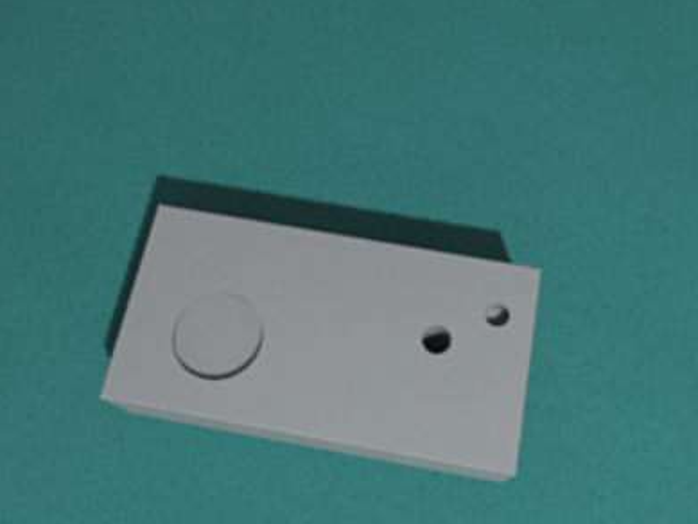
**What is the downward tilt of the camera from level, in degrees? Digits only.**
69

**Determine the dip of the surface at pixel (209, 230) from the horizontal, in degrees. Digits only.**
0

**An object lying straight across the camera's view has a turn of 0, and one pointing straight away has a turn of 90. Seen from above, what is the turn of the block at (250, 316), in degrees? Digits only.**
11

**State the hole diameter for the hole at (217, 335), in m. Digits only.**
0.031

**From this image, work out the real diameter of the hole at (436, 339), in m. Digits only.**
0.010

